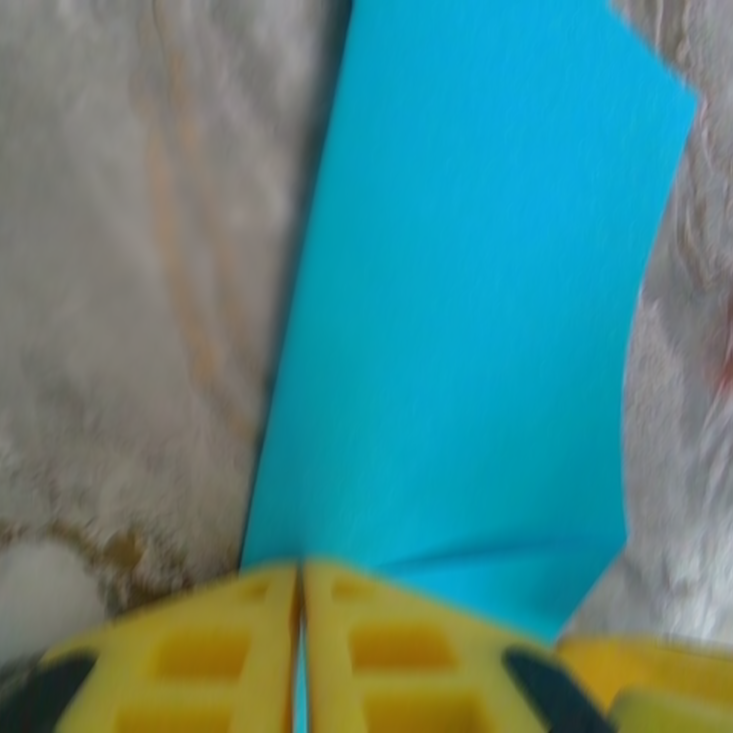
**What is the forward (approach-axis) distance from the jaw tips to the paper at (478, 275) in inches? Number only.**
1

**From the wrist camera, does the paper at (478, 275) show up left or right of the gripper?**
right

